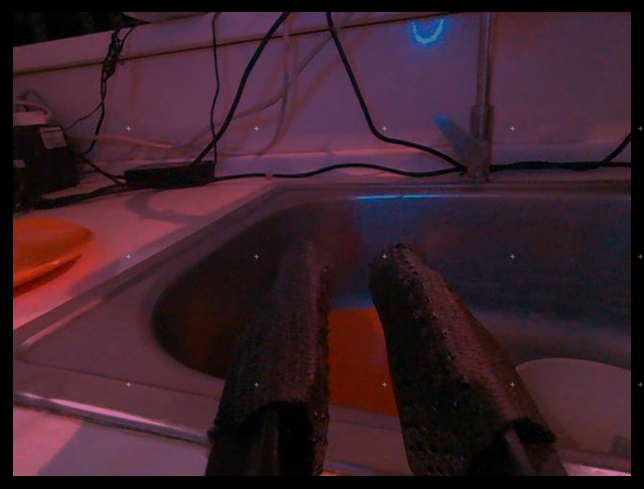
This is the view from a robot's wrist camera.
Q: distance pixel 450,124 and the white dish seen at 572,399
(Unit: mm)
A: 290mm
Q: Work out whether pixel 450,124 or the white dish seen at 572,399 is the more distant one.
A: pixel 450,124
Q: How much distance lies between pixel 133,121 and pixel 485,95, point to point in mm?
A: 541mm
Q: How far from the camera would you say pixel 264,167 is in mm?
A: 594mm
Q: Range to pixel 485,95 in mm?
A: 436mm
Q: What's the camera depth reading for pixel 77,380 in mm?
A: 177mm
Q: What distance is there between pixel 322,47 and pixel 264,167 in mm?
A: 188mm
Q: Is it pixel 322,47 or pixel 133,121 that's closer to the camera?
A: pixel 322,47
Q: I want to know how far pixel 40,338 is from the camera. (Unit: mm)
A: 214mm
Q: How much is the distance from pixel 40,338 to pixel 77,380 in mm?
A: 58mm
